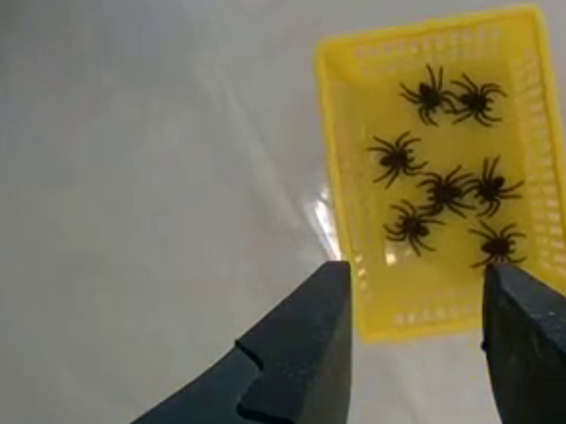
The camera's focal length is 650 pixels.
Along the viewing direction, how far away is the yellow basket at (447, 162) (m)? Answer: Approximately 0.357 meters.
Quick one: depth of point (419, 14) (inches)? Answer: Maybe 14.2 inches.
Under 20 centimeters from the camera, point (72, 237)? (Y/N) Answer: N
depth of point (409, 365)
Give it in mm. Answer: It's roughly 371 millimeters from the lens.
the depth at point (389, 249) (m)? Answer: About 0.366 meters from the camera.
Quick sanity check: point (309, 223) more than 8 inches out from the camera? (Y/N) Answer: Y
